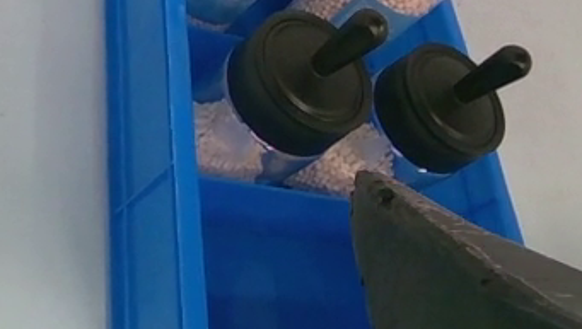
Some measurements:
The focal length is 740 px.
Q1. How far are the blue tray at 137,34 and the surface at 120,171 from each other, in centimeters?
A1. Looks like 7.1cm.

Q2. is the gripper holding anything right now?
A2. Nothing that I can see

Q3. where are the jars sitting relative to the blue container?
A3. The jars are inside the blue container.

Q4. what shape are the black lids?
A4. They're round, each with a rod-like handle sticking out of the top.

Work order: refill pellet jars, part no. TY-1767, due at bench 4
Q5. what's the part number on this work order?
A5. TY-1767

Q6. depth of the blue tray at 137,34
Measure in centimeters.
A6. 36.6cm, roughly.

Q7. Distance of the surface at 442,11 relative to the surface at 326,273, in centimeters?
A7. approx 17.2cm

